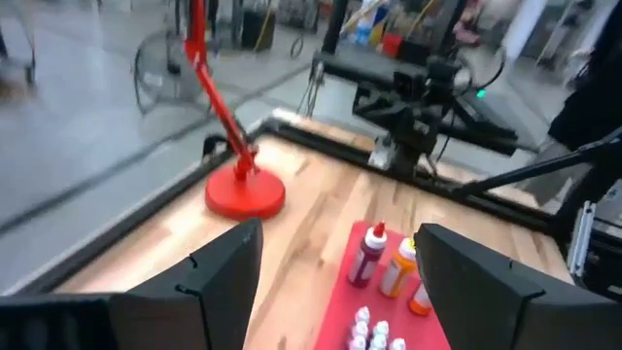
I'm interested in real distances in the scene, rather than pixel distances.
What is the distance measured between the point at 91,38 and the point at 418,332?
430.0 cm

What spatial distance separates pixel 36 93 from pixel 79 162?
1.07 metres

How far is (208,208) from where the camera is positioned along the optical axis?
22.81 inches

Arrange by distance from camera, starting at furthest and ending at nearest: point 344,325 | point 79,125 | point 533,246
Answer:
point 79,125
point 533,246
point 344,325

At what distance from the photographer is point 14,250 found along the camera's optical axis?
135.8 centimetres

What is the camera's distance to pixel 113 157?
1954 millimetres

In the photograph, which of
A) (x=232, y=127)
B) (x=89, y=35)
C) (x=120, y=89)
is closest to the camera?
(x=232, y=127)

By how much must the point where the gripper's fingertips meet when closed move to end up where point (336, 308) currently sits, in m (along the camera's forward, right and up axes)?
(0.359, 0.024, -0.176)

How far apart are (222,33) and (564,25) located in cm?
439.6

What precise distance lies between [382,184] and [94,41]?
391.8 centimetres

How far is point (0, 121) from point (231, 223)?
8.111 feet

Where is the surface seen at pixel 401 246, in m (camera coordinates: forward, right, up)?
(0.472, 0.132, -0.103)

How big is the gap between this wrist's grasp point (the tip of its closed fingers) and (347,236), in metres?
0.51

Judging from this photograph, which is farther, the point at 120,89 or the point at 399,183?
the point at 120,89

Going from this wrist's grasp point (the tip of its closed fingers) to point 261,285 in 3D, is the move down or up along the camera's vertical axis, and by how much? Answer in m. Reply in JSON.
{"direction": "down", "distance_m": 0.143}

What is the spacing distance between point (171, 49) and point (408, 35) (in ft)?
5.86

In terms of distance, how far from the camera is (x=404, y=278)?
0.48m

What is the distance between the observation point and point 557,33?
13.352 ft

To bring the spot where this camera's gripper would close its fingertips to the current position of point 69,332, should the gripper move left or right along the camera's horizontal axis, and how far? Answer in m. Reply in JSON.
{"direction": "left", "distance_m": 0.037}

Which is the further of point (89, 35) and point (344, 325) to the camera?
point (89, 35)

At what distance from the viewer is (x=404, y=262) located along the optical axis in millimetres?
463

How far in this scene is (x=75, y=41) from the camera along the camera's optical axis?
3274 mm

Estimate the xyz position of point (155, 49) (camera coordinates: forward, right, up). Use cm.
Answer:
(240.8, -121.7, 99.4)

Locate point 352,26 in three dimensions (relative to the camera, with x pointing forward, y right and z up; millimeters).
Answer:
(1462, 180, 705)

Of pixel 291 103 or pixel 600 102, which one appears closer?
pixel 600 102

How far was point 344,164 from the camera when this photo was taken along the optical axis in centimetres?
83.7

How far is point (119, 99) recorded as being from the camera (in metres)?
2.54
